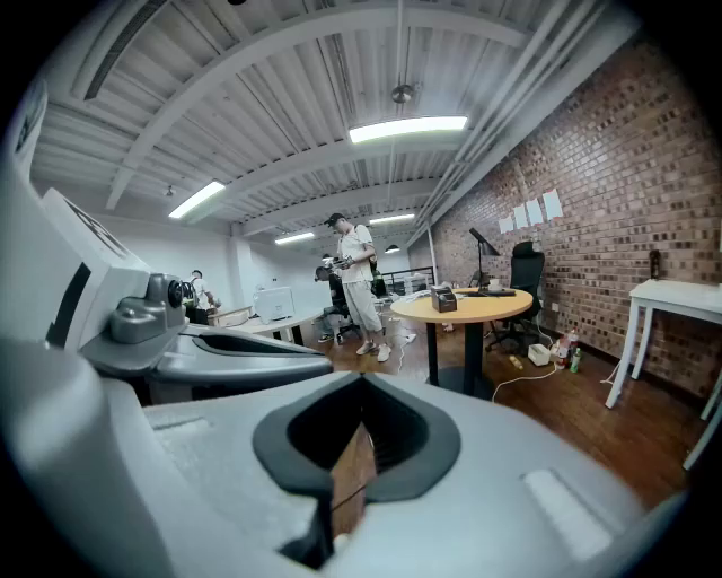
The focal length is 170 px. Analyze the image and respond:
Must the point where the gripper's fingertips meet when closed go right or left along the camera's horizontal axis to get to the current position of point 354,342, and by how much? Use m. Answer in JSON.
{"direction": "left", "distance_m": 0.123}

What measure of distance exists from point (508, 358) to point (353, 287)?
1.896 meters

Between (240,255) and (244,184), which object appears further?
(240,255)

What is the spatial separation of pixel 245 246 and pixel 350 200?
3241 millimetres

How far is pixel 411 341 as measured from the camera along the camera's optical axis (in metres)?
2.409

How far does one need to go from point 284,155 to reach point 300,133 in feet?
1.731

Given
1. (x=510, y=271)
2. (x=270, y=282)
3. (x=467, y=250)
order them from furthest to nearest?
(x=270, y=282)
(x=467, y=250)
(x=510, y=271)

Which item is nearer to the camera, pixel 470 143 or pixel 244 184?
pixel 470 143

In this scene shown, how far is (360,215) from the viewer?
5311mm

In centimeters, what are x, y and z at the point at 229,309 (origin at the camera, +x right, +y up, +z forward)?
(-353.6, -58.4, 384.8)

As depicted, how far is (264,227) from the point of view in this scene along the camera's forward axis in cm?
403.9

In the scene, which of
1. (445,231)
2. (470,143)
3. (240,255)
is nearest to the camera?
(470,143)

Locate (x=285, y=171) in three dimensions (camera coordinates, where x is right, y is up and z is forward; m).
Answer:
(-1.192, 1.818, 2.220)

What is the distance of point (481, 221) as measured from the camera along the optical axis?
2.760 m

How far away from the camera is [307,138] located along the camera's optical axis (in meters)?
1.913

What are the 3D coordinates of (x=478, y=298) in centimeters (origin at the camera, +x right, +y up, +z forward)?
(80.8, -7.4, 105.3)

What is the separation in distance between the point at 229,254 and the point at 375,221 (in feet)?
13.610

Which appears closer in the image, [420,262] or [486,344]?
[486,344]

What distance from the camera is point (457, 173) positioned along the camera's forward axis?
259.5 centimetres

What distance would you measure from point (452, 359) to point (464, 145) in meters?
2.913

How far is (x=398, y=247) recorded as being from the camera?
18.213 feet

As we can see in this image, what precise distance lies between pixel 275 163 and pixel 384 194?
2.356 meters

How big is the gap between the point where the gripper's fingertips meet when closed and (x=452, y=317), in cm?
80.7

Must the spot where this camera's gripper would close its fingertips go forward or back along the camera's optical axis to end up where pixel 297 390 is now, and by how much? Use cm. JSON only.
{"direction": "back", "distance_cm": 3.0}

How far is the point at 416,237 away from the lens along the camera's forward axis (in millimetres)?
5562

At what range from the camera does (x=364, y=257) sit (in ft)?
6.269

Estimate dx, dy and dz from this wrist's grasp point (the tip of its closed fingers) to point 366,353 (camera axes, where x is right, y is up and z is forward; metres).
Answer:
(0.054, -0.856, 2.154)
